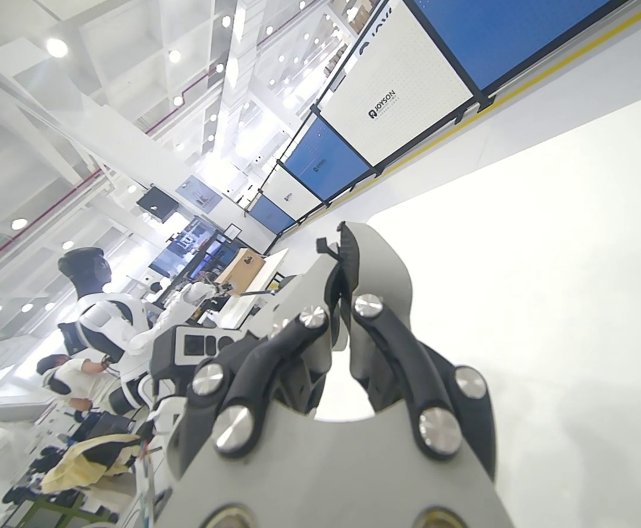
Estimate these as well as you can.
How far into the scene is the spot at pixel (293, 242), counting from the camera? Roughly is fine.
15 feet.

From the camera, how far is the spot at pixel (224, 135)? Roughly is fine.
19 feet.

From where this photo was taken, how far away is the spot at pixel (292, 30)? Roughly is fine.
18 feet.

